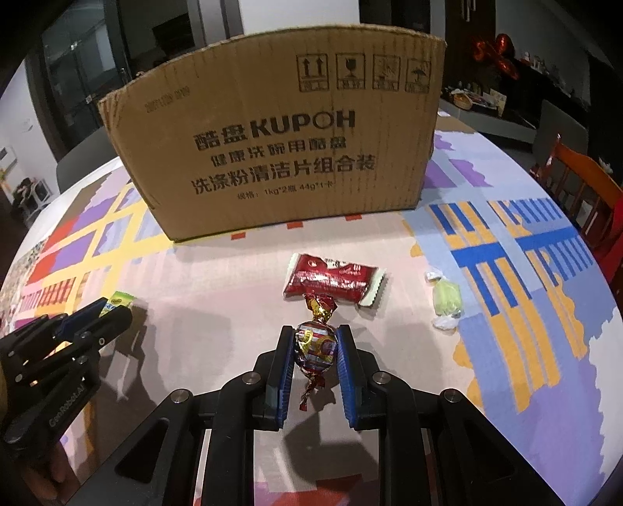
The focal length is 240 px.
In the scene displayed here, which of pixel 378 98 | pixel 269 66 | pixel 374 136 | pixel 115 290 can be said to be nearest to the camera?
pixel 269 66

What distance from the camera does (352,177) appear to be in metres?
0.168

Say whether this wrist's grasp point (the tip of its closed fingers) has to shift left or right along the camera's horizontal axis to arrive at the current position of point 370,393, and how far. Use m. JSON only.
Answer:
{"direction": "right", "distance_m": 0.017}

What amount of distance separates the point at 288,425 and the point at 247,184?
16.0 cm

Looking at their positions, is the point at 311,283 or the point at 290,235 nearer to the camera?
the point at 311,283

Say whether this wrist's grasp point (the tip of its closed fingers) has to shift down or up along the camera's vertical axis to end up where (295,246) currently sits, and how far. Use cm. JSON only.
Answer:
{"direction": "up", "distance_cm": 5.4}

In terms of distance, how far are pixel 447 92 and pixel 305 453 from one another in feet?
8.485

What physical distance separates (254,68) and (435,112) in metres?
0.119

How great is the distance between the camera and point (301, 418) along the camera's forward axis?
0.376 feet

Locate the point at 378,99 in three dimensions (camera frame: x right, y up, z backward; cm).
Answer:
(3.9, 10.3, -11.6)

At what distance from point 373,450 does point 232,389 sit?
9.0 cm

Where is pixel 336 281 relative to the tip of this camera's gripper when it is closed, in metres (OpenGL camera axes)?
(0.012, 0.028, -0.017)

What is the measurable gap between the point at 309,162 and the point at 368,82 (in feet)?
0.225

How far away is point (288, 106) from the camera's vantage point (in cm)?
11.8

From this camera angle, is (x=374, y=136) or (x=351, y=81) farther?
(x=374, y=136)

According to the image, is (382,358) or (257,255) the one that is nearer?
(382,358)

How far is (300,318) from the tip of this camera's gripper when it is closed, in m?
0.025

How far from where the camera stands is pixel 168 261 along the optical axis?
0.191m

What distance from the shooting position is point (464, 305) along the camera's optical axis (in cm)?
14.5

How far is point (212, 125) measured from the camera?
12.0 cm

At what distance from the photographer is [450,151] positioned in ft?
0.896

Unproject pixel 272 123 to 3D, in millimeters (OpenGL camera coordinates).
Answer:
(-26, 88, -126)

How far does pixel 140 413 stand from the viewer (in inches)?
4.41

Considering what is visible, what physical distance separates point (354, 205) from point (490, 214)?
14.9 centimetres

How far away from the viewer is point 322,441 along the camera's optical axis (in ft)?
0.346

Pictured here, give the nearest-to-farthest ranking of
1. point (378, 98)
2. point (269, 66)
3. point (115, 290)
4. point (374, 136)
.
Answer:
point (269, 66) < point (378, 98) < point (374, 136) < point (115, 290)

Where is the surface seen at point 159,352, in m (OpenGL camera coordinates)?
(-0.113, -0.062, -0.140)
